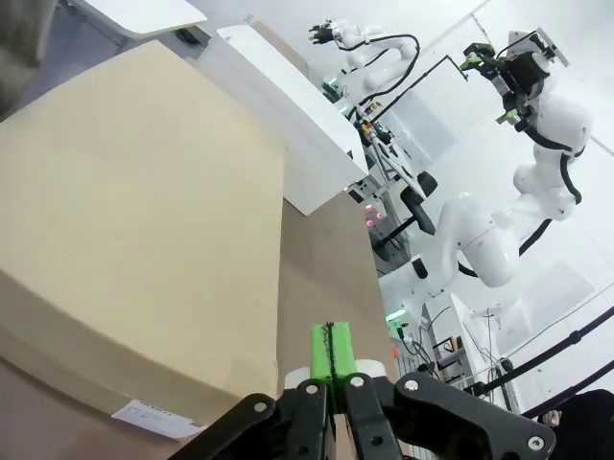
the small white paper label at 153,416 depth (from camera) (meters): 0.19
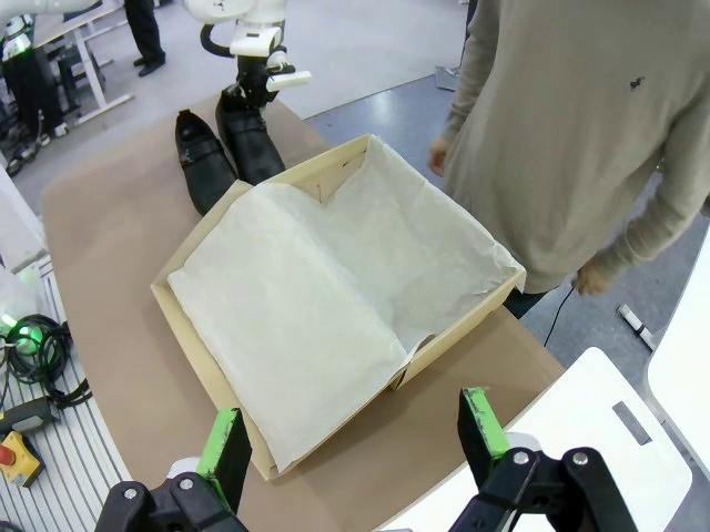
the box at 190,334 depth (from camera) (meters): 0.53
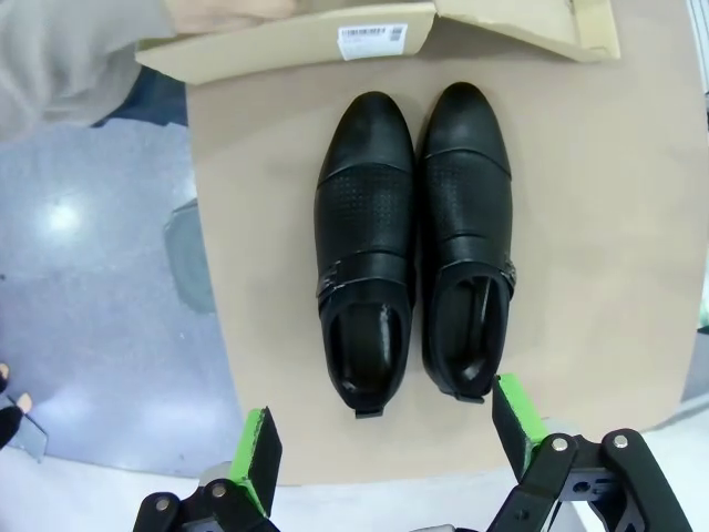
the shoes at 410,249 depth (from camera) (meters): 0.31
